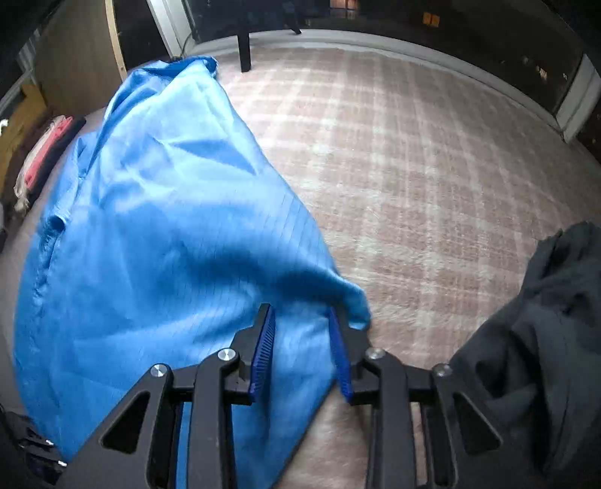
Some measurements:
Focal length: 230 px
Q1. How much distance lies between the spot at x=332, y=85 and the spot at x=408, y=371, point to point, in m?
A1. Estimated: 0.264m.

Q2. How much distance lies between the spot at x=343, y=104 and the spot at x=289, y=303, point to point, in m?
A2. Estimated: 0.189m.

Q3. How much distance lies between the spot at x=350, y=367 and the spot at x=220, y=258, point to point, in m?
A3. Estimated: 0.081m.

